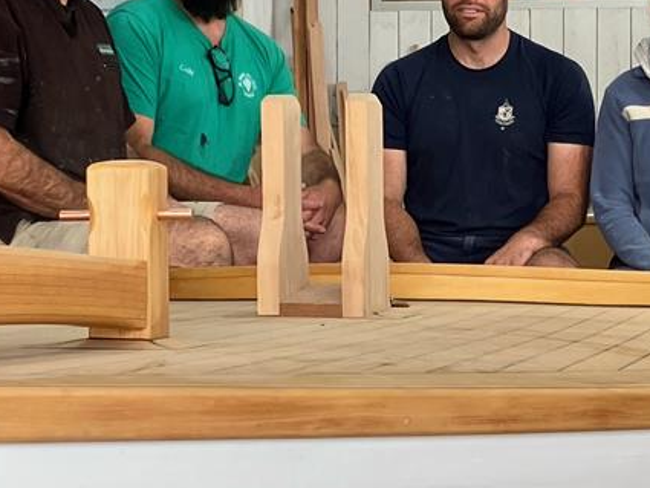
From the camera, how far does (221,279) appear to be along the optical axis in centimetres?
289

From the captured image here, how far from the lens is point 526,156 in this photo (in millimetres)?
3724

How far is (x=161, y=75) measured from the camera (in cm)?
379

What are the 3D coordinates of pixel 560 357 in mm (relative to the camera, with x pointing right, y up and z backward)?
(307, -148, -2173)

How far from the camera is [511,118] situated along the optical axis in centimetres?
371

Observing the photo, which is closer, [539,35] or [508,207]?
[508,207]

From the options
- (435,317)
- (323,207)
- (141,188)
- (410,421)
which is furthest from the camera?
(323,207)

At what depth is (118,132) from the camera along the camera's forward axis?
11.2 feet

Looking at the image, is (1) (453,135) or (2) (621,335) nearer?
(2) (621,335)

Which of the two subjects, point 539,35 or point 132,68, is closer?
point 132,68

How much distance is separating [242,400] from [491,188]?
2.05 m

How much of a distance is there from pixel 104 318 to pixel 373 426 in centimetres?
44

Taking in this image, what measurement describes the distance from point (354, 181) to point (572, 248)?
1.99m

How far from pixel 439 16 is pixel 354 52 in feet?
1.20

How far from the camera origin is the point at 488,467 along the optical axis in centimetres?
185

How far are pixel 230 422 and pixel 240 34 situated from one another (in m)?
2.36

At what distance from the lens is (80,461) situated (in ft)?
5.72

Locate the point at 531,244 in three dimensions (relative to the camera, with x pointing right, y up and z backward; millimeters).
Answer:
(440, 0, -3551)

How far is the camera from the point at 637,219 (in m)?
3.32

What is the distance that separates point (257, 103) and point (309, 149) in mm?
243

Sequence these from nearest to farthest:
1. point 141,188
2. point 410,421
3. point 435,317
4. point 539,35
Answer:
1. point 410,421
2. point 141,188
3. point 435,317
4. point 539,35

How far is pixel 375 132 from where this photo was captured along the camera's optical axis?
2.44 m

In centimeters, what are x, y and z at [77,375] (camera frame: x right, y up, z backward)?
(-27, -14, -183)
